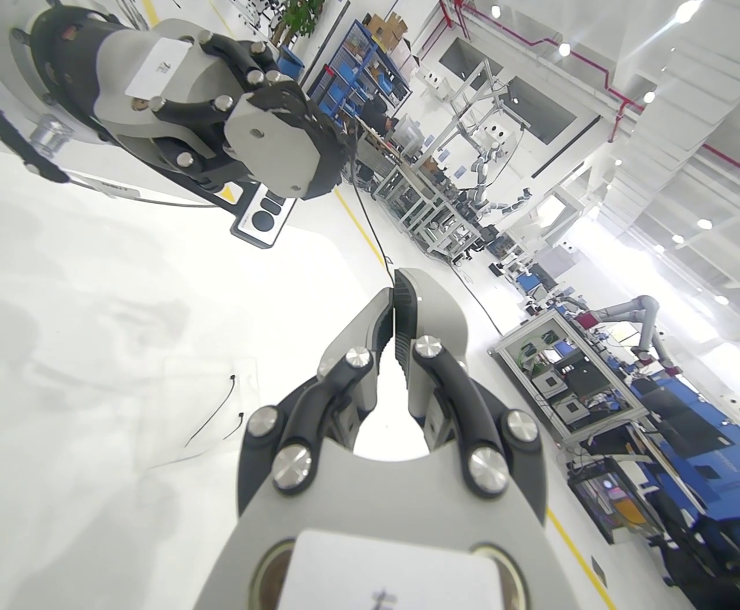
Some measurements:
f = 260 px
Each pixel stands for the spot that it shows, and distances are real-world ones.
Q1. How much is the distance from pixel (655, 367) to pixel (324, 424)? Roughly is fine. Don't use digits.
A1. four hundred thirty-three centimetres

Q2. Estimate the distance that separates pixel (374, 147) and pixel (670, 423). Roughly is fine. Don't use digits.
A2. four hundred seventy-five centimetres

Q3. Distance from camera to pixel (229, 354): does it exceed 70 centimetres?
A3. no

